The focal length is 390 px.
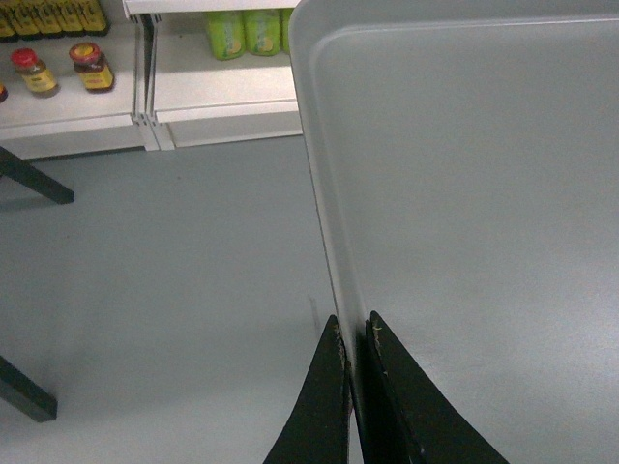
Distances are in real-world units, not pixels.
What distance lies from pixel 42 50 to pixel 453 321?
141.6cm

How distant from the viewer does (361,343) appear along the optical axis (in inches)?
3.57

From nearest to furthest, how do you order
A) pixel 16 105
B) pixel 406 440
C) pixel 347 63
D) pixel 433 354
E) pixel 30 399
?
1. pixel 406 440
2. pixel 433 354
3. pixel 347 63
4. pixel 30 399
5. pixel 16 105

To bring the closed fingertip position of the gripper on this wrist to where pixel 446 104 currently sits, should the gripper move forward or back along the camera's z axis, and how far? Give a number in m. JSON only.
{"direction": "forward", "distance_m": 0.046}

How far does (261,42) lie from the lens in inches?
43.38

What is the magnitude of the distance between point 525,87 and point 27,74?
46.67 inches

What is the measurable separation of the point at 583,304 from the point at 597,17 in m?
0.145

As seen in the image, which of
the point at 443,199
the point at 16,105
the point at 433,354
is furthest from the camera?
the point at 16,105

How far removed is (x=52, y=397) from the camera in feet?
2.641

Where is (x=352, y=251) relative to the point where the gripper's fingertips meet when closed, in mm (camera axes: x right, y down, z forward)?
(2, -19, 13)

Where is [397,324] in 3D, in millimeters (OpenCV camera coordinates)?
(21, 23, 103)

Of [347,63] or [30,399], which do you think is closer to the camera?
[347,63]

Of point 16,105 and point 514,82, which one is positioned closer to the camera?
point 514,82

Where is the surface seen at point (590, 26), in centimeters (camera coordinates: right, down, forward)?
(12.3, -9.5, 17.4)

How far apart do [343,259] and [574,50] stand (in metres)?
0.148

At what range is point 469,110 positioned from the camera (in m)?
0.146

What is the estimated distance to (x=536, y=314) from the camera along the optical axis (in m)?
0.107

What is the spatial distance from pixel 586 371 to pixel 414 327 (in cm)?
4.6

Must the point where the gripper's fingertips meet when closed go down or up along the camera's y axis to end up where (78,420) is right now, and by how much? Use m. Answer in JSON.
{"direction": "down", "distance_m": 0.360}

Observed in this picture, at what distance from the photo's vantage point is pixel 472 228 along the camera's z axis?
120 mm

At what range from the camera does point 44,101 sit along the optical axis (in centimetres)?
102.1

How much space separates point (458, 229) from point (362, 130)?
4.9 cm

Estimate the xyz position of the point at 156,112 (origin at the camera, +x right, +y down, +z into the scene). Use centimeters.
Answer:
(-42.0, -33.4, 102.7)

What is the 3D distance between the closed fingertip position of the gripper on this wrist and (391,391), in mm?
29

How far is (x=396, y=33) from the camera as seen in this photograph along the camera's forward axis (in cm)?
16.2

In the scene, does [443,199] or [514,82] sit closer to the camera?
[443,199]

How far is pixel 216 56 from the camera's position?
1.127m
